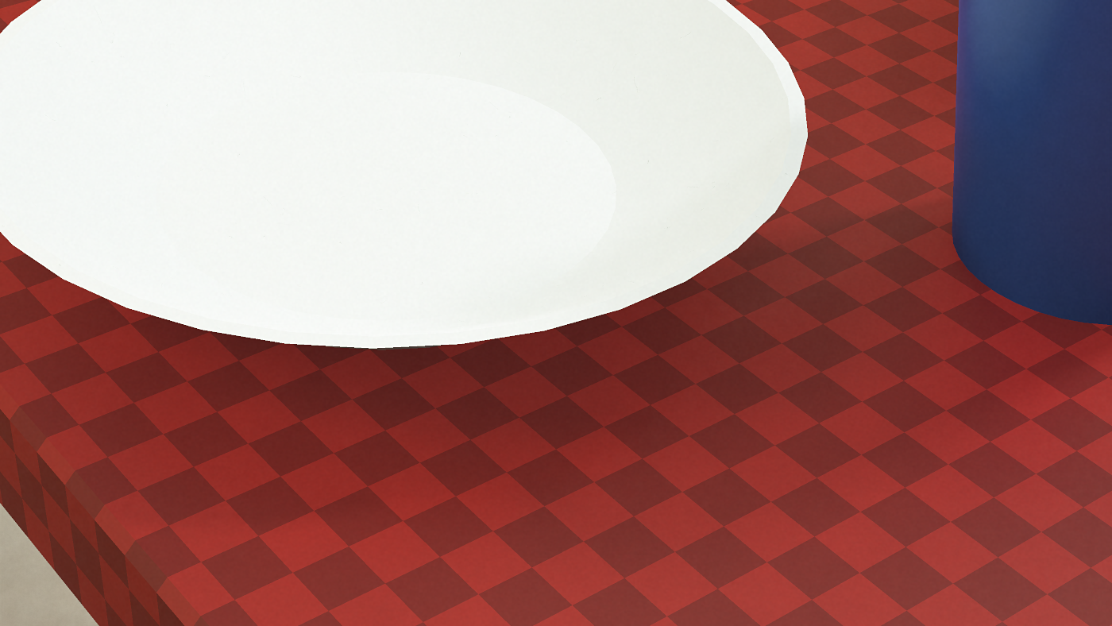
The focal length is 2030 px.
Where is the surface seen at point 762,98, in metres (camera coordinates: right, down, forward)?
(0.039, -0.040, 0.378)

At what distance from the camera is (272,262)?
0.36 meters

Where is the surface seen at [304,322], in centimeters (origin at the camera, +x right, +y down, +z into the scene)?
(-4.2, 0.2, 33.8)

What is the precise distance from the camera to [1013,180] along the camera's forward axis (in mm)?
349

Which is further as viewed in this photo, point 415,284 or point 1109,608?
point 415,284

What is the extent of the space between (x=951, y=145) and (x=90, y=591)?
19.1 centimetres

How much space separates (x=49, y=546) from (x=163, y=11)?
0.12 meters

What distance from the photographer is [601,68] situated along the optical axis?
40.8 centimetres

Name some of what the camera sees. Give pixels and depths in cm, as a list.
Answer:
- plate [389,158]: 38.9 cm

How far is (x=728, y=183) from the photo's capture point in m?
0.36

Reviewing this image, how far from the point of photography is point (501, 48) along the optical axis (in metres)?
0.42

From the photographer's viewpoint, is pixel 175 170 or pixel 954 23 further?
pixel 954 23

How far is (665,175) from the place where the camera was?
379 millimetres

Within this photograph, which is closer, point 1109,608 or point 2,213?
point 1109,608

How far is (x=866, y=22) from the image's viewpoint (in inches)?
17.68

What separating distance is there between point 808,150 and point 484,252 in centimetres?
7.8

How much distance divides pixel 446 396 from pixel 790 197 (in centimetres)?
9.0

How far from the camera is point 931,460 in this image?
0.33 meters
